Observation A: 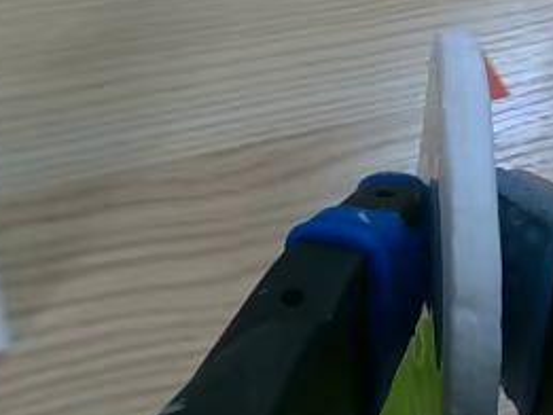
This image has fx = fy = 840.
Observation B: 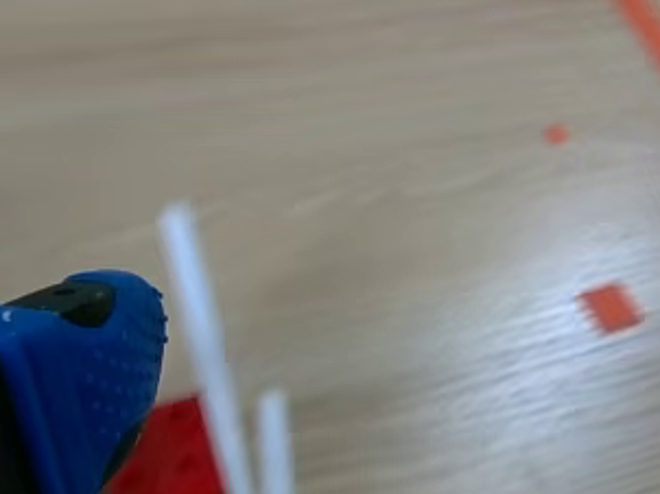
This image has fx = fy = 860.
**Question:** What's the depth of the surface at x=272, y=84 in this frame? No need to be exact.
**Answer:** 36 centimetres.

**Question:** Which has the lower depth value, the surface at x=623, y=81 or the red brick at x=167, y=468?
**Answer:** The red brick at x=167, y=468.

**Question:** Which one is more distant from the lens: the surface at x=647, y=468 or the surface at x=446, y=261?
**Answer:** The surface at x=446, y=261.

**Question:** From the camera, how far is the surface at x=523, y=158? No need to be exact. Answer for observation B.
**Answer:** 35 centimetres.

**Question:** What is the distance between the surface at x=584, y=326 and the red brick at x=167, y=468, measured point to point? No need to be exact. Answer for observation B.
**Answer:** 15 centimetres.

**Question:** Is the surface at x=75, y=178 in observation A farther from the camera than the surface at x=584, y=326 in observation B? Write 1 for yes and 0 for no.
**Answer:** 0

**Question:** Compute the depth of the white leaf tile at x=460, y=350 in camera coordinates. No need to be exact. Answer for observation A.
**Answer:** 11 centimetres.

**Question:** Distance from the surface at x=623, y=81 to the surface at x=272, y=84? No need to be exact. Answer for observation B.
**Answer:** 16 centimetres.

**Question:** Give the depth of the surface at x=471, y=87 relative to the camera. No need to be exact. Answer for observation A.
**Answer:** 13 centimetres.

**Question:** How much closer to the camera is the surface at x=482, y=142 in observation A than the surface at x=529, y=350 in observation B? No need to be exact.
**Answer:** 17 centimetres.

